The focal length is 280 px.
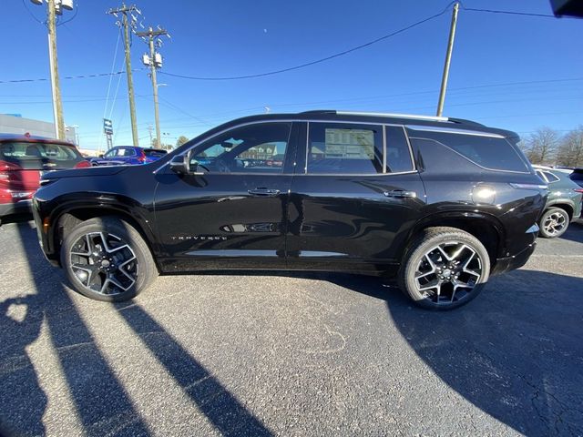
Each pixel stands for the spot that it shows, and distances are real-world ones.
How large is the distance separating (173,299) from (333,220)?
185cm

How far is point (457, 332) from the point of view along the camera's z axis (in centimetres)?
258

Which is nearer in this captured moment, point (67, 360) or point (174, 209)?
point (67, 360)

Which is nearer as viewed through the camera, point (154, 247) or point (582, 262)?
point (154, 247)

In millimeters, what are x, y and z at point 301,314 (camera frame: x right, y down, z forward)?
(103, 942, 2770)

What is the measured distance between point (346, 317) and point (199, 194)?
1.84 m

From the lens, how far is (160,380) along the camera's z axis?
193 cm

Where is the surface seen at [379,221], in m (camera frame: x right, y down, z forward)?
(0.84, 0.03, 2.69)

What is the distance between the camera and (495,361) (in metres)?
2.22

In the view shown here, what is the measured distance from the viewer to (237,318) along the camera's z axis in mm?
2674

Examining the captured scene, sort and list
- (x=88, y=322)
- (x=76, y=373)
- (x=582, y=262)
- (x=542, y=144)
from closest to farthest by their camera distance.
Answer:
(x=76, y=373) → (x=88, y=322) → (x=582, y=262) → (x=542, y=144)

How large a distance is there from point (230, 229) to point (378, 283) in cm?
197

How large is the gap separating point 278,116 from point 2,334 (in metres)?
3.02

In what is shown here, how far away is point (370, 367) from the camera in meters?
2.12

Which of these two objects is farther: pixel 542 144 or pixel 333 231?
pixel 542 144

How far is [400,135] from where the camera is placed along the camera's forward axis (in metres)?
2.78

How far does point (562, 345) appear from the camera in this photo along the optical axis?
8.00 ft

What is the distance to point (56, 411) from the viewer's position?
1.67m

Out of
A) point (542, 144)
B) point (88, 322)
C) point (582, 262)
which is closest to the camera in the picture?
point (88, 322)

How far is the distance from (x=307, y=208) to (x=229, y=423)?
1731mm

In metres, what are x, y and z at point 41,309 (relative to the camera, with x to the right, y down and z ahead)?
(-2.37, 0.87, 2.67)

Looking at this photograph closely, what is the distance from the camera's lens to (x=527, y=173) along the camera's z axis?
9.02ft

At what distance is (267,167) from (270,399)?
192 centimetres
